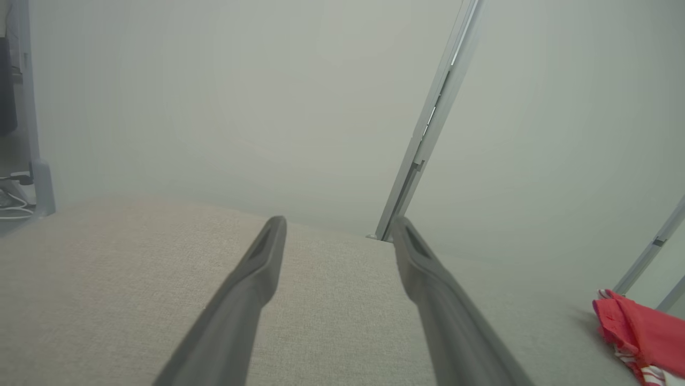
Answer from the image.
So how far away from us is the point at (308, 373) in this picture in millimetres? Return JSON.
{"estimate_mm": 226}
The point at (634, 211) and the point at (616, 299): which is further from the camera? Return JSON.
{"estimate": "point at (634, 211)"}
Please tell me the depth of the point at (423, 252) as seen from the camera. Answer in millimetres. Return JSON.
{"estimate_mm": 85}
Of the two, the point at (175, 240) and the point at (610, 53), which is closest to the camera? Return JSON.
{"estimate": "point at (175, 240)"}
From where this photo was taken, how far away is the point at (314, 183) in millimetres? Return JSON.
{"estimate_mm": 752}
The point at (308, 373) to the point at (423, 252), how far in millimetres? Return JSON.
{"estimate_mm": 200}
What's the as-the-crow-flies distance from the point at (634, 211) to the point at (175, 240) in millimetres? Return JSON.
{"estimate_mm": 1375}
